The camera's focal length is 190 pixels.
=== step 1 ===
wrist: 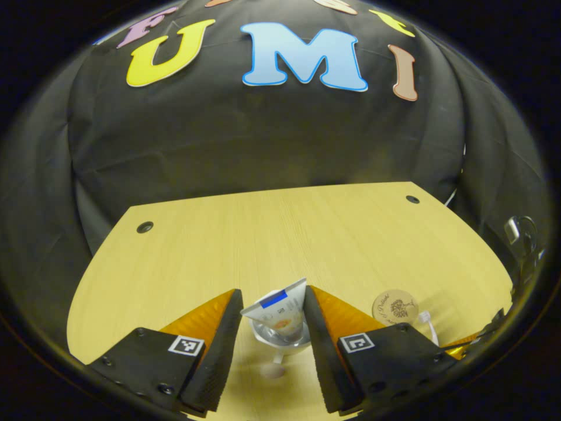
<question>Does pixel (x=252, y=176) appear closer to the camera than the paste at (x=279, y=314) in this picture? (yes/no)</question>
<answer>no</answer>
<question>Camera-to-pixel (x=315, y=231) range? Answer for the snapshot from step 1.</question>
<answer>42.6 centimeters</answer>
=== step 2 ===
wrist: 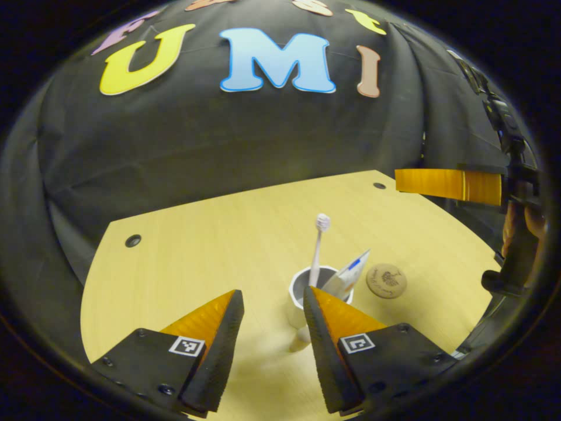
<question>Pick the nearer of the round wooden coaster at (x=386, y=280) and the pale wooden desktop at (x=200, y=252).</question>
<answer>the round wooden coaster</answer>
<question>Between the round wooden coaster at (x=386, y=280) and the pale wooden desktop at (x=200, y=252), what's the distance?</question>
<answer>40.4 centimeters</answer>
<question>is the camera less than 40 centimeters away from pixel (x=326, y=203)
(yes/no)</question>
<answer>no</answer>
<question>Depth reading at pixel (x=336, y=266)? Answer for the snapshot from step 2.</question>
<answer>34.8 centimeters</answer>
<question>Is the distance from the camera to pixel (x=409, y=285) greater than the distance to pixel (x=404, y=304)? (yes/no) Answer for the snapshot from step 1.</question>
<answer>yes</answer>
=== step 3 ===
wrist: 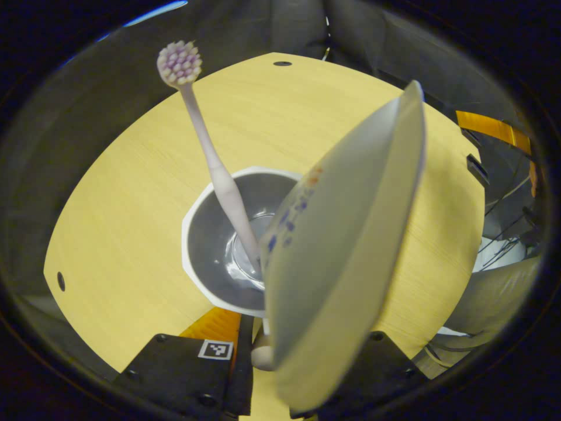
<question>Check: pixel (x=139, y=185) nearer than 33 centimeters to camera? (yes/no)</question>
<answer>yes</answer>
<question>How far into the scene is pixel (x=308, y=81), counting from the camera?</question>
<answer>30.9 centimeters</answer>
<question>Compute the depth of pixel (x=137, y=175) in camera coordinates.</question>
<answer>23.7 centimeters</answer>
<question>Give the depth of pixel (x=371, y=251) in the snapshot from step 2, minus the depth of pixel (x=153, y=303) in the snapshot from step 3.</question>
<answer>21.0 centimeters</answer>
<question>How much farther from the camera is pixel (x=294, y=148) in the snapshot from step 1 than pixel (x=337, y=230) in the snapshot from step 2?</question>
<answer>9.1 centimeters</answer>
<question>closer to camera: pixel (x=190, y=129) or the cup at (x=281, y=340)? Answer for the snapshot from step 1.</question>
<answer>the cup at (x=281, y=340)</answer>
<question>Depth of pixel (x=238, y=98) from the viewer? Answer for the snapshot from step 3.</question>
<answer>29.0 centimeters</answer>
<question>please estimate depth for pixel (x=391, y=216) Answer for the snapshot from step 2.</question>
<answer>49.6 centimeters</answer>
